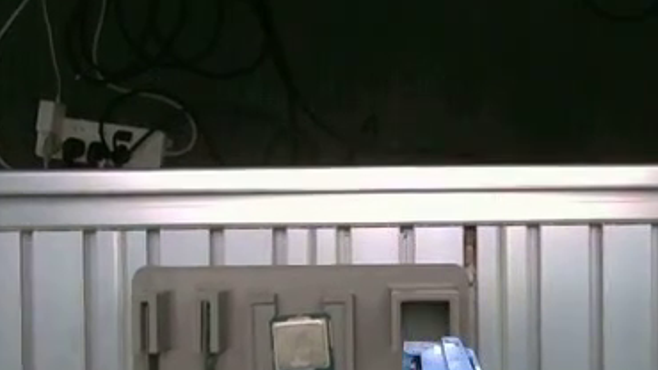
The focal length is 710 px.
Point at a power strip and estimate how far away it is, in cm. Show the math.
Position in the image: (70, 141)
Edges: (36, 128), (163, 156)
Size in the image = √((163 − 36)² + (156 − 128)²) = 130 px
Actual size ≈ 22.4 cm
Depth = focal length × actual size ÷ size in the image = 710 × 22.4 ÷ 130 = 122.3 cm
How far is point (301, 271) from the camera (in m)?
0.43
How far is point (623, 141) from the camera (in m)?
1.30
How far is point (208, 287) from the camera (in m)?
0.43
